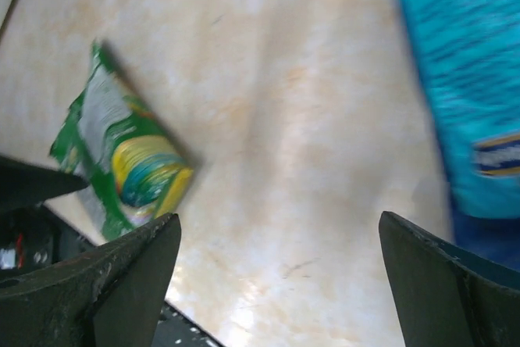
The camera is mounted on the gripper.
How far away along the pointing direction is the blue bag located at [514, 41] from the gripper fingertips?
It's 0.027 m.

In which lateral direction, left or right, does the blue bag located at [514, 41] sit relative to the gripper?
Right, as far as I can tell.

